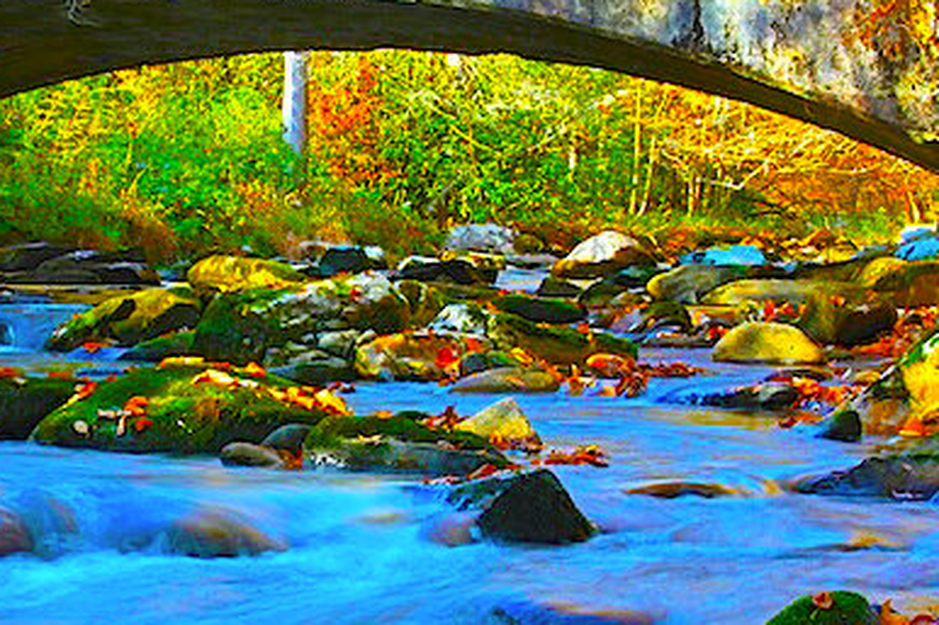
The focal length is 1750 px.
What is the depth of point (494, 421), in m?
6.625
